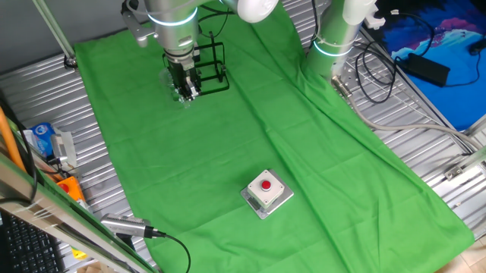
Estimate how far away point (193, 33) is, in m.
0.731
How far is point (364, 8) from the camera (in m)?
0.924
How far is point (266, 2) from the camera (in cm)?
63.6
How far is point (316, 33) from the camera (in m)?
1.067
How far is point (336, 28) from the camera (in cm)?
98.5
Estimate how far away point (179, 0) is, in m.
0.639
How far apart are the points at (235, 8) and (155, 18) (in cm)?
15.8
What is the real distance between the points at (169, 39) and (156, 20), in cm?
4.8
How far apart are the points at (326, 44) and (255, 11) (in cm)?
47.2
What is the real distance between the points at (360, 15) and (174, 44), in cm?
52.5
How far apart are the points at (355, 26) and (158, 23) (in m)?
0.568
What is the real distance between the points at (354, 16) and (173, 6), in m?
0.520
